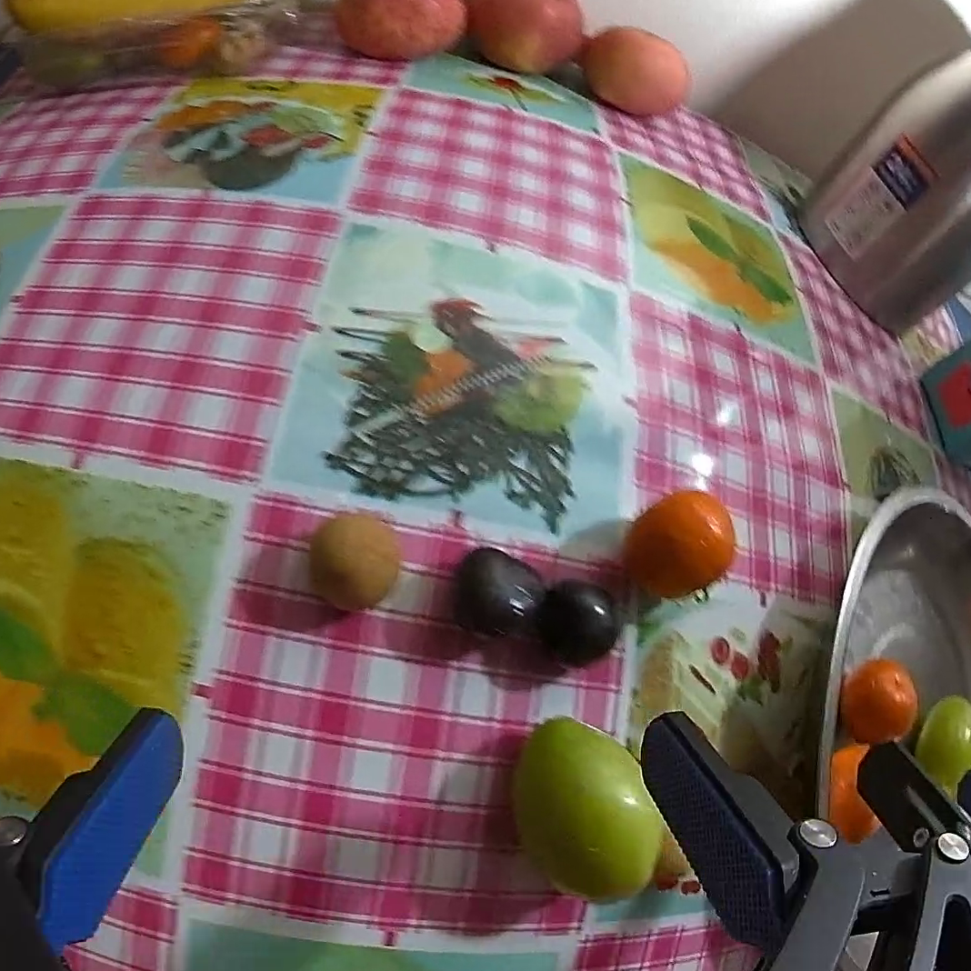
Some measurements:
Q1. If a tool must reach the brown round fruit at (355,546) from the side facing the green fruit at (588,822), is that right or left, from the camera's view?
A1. right

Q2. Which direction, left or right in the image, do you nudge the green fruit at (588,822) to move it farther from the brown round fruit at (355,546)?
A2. right

